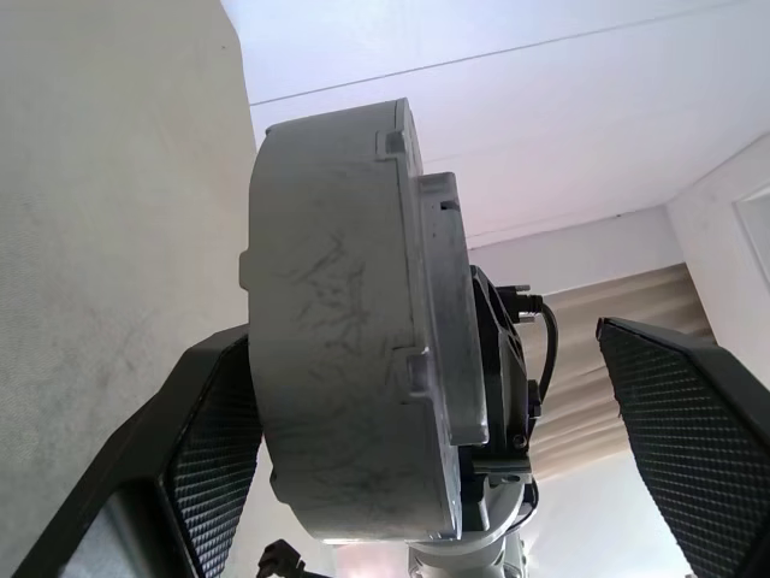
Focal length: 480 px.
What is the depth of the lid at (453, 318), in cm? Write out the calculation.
Physical size ≈ 5.1 cm
Opposite edges: (436, 175), (469, 445)
Size in pixels = sqrt((469 - 436)^2 + (445 - 175)^2) = 272 px
Depth = focal length * physical size / size in pixels = 480 * 5.1 / 272 = 9.0 cm
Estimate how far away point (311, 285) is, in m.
0.076
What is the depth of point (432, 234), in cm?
8.6
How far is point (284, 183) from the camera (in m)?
0.082
